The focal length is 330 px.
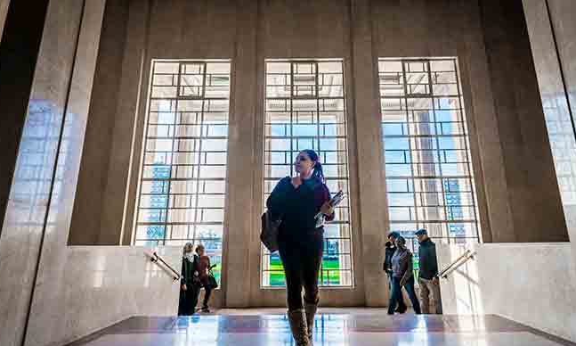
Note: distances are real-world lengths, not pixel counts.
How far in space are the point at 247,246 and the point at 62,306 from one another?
268 inches

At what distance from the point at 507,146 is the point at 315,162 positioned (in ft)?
32.9

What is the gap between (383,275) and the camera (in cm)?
933

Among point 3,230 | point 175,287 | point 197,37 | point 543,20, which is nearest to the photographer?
point 3,230

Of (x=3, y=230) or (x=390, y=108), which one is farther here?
(x=390, y=108)

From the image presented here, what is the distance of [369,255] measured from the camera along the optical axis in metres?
9.50

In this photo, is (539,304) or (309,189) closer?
(309,189)

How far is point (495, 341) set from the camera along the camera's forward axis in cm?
283

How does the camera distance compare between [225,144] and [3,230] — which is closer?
[3,230]

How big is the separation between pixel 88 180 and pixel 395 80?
10531mm

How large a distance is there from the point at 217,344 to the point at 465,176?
991 cm

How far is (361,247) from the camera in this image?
965 centimetres

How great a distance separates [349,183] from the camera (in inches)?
403

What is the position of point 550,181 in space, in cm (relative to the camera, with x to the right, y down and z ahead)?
(811, 26, 996)

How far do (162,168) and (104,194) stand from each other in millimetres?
1845

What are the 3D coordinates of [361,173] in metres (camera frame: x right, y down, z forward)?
(2.26, 0.02, 10.05)

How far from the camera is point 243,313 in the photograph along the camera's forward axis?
8.47m

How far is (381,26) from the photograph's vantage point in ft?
37.0

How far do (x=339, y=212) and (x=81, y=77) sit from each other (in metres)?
8.30

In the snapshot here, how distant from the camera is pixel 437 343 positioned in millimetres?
2789

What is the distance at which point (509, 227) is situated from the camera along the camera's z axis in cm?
965

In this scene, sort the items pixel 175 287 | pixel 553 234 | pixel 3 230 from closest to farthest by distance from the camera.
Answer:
pixel 3 230 < pixel 175 287 < pixel 553 234

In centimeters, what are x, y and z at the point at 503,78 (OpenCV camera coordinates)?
(715, -314, 1078)
